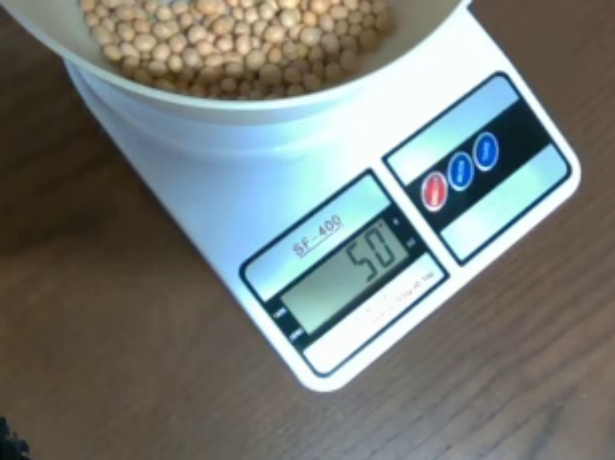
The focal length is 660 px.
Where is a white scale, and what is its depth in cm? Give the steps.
Pixel: (350, 207)
Edges: (190, 236), (474, 18)
Size in pixels = sqrt((474 - 190)^2 + (236 - 18)^2) = 358 px
True size ≈ 15.0 cm
Depth = focal length * true size / size in pixels = 660 * 15.0 / 358 = 27.7 cm
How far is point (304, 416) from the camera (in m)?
0.264
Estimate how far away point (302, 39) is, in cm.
24.3
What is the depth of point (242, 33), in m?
0.238
